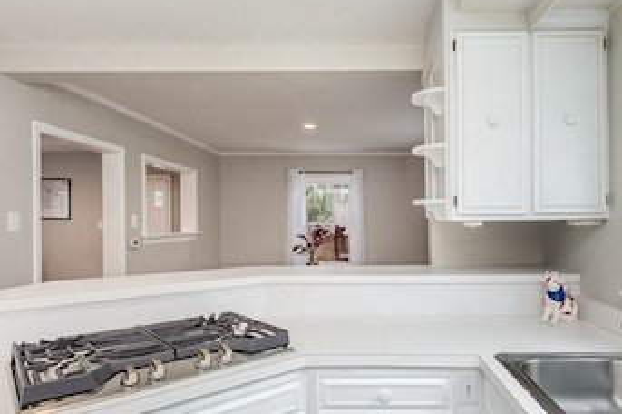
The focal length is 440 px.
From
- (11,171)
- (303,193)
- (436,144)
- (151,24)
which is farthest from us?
(303,193)

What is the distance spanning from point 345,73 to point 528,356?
1976 millimetres

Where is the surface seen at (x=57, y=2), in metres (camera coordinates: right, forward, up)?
(-1.19, 2.35, 0.96)

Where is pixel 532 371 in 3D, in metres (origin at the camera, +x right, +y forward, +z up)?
(0.71, 1.30, -0.52)

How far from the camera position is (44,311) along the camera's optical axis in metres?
1.62

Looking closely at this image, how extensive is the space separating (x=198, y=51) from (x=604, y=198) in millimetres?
2336

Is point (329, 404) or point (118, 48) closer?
point (329, 404)

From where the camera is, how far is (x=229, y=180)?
22.7 ft

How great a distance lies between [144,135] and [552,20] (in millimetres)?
3971

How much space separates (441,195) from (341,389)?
3.28 feet

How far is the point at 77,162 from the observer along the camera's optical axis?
5.87 metres

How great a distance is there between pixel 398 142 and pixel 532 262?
3.53m

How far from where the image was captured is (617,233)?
5.18ft

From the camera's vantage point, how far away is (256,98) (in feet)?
12.5

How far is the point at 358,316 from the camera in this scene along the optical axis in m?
2.05

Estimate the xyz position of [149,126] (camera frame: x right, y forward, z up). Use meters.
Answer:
(-1.59, 4.80, 0.80)

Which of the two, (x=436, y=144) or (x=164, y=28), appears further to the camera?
(x=164, y=28)

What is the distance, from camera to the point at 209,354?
1333 millimetres

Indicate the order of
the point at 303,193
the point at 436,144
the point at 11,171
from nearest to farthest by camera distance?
the point at 436,144 → the point at 11,171 → the point at 303,193

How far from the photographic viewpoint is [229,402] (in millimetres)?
1278

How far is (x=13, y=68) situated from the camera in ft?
9.66

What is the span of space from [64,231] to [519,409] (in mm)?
5962
